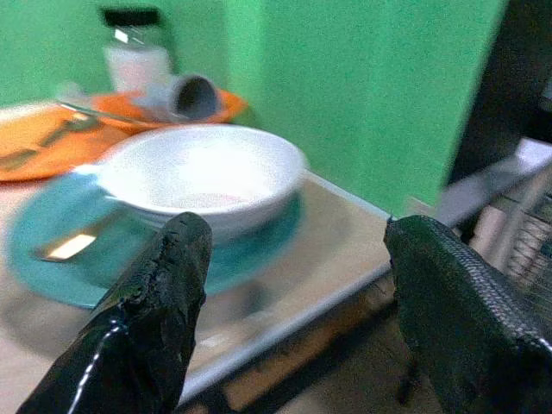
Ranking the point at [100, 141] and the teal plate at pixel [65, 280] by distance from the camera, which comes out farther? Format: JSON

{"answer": "point at [100, 141]"}

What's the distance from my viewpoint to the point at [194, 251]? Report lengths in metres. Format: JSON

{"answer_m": 0.088}

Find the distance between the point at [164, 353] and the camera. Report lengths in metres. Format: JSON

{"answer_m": 0.067}

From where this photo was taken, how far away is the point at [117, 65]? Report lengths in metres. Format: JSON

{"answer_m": 0.573}

